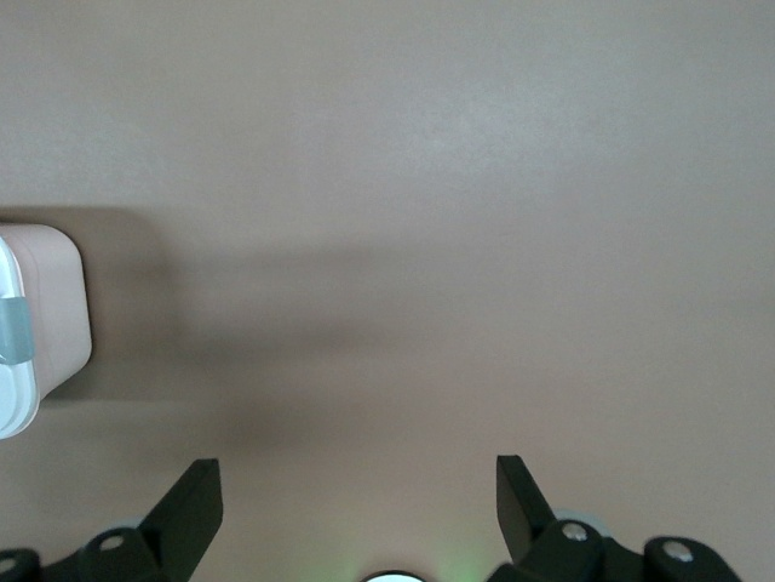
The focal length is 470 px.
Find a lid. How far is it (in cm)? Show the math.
Location: (19, 399)
Edge pixels: (19, 268), (19, 432)
Apparent size = 432 − 268 = 164 px
Actual size ≈ 17.3 cm
Distance = focal length × actual size ÷ apparent size = 470 × 17.3 ÷ 164 = 49.6 cm
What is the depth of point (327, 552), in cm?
68.2
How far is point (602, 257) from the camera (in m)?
0.573
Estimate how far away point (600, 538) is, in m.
0.099
